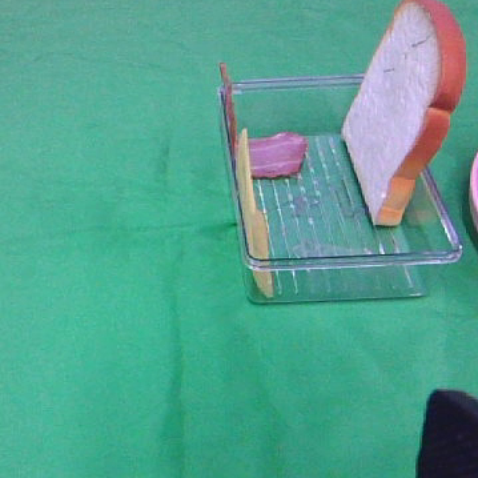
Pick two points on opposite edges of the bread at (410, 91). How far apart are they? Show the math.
True size ≈ 13.6 cm
Edges: (364, 196), (447, 8)
Size in the image = sqrt((447 - 364)^2 + (196 - 8)^2) = 206 px
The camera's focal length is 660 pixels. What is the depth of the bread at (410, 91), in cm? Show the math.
Depth = focal length * true size / size in the image = 660 * 13.6 / 206 = 43.6 cm
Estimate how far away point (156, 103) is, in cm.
58.3
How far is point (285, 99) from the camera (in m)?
0.530
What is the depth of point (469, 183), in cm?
50.9
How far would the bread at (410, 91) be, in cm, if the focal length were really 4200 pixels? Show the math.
Depth = focal length * true size / size in the image = 4200 * 13.6 / 206 = 277.3 cm
